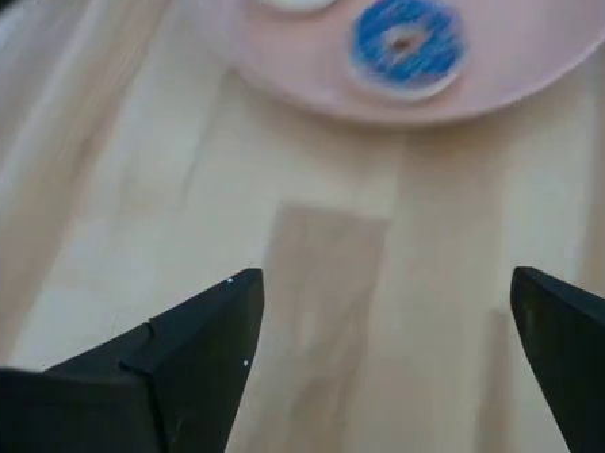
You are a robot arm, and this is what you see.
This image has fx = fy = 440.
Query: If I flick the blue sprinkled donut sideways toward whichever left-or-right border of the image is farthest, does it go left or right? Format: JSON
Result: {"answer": "left"}
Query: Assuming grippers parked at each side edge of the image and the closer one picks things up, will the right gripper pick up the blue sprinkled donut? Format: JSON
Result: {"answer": "yes"}
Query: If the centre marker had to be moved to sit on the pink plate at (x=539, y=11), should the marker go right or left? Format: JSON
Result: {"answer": "right"}
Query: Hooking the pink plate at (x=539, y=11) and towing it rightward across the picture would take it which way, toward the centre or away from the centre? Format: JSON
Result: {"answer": "away from the centre"}
